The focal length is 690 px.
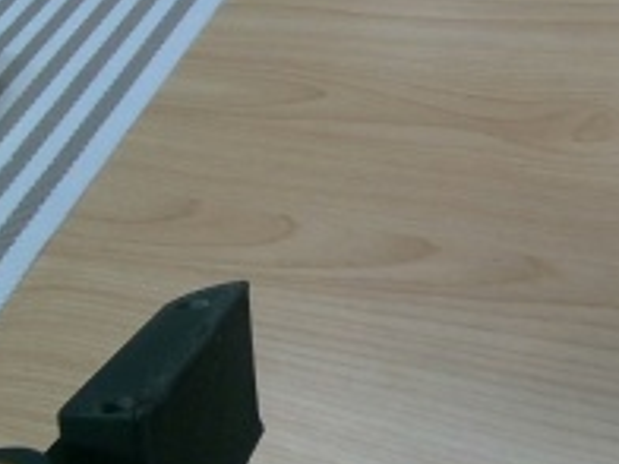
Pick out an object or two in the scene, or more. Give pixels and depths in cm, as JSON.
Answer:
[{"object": "bare tabletop", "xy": [582, 143], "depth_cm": 21.7}]

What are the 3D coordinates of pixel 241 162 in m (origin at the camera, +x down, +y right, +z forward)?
(-0.025, -0.023, 0.264)

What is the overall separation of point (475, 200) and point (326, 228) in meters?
0.050

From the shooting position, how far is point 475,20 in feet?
0.895

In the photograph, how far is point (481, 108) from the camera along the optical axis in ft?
0.791

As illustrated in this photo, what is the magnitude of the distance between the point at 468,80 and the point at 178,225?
0.117 m

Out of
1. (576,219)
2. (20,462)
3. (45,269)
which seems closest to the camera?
(20,462)

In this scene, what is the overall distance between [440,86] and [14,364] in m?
0.174

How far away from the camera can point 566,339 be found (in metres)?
0.177

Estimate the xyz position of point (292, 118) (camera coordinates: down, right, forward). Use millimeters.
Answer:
(-43, -5, 270)

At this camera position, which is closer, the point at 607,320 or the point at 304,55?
the point at 607,320

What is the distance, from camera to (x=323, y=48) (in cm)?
29.1

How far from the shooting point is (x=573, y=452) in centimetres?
15.8

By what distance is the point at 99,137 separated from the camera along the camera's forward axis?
301mm

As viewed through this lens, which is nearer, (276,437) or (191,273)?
(276,437)

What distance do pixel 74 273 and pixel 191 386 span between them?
190mm

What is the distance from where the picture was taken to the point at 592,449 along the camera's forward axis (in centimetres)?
15.7

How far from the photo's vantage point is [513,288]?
0.192 metres
